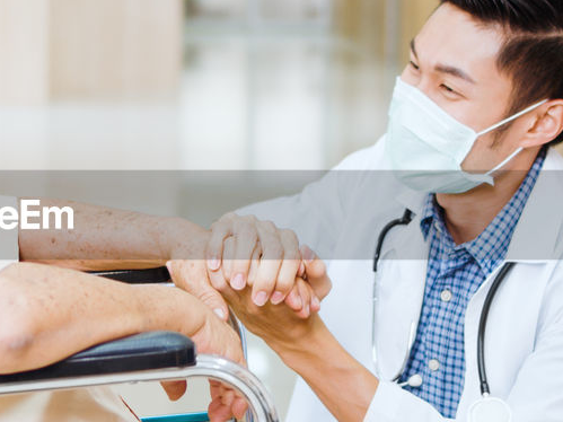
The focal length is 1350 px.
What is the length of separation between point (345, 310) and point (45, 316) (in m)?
0.69

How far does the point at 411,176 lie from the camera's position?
1633 millimetres

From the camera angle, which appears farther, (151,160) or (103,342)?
(151,160)

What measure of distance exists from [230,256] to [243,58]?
13.0 meters

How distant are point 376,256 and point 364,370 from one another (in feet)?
1.01

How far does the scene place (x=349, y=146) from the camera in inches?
288

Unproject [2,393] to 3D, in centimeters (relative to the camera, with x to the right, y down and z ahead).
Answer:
(-22, 14, 106)

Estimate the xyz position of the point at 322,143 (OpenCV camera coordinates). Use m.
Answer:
(0.22, -0.36, 7.40)

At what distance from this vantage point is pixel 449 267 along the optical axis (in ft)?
5.26

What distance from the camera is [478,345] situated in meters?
1.49

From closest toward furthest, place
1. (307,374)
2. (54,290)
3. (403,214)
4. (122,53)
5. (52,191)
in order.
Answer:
1. (54,290)
2. (307,374)
3. (403,214)
4. (52,191)
5. (122,53)

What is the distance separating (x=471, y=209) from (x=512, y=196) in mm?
51

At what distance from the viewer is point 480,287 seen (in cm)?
155

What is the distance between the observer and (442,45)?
158 cm

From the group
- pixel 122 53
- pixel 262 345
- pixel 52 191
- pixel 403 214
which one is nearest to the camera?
pixel 403 214

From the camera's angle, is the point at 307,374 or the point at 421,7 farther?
the point at 421,7

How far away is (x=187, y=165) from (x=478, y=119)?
508cm

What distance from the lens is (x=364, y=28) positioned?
16.5 metres

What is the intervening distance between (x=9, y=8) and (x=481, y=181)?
7998mm

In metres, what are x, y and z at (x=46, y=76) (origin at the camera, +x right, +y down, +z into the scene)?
(-1.63, -0.94, 9.32)

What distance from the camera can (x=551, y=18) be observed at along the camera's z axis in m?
1.54

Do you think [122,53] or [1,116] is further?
[122,53]

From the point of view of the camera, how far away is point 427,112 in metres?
1.62
